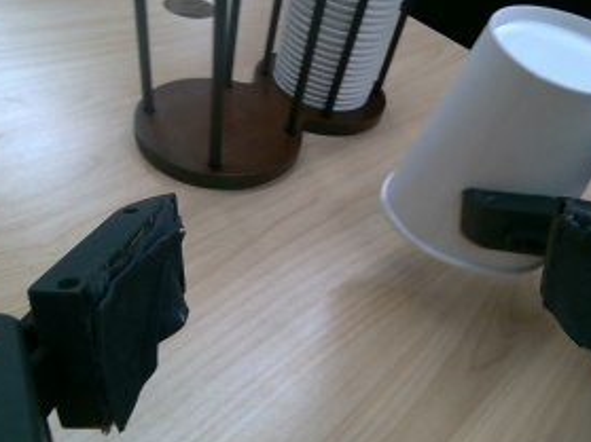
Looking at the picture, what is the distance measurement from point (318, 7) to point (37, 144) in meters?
0.18

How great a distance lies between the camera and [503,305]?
0.25 meters

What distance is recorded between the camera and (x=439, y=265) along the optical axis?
0.869 feet

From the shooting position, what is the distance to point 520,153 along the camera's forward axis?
0.524 ft

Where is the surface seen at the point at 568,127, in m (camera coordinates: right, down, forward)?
(0.093, -0.032, 0.151)

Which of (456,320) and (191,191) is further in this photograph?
(191,191)

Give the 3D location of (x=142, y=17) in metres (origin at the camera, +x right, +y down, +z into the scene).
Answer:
(-0.082, -0.110, 0.250)

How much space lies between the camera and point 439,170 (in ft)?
0.59

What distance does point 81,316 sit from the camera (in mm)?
65

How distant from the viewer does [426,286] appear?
0.823ft

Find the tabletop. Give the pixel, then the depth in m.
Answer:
(7, 119), 0.282 m

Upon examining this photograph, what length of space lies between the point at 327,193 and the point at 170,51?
191 millimetres

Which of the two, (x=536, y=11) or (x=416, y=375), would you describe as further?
(x=416, y=375)

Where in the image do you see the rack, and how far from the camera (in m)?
[219, 134], 0.252 m

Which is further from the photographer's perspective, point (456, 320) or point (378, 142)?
point (378, 142)

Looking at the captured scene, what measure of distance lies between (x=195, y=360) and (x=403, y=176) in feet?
0.39

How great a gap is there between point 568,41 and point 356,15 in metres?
0.14

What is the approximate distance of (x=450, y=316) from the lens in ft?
0.79

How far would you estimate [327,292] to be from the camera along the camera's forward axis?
23.6 centimetres
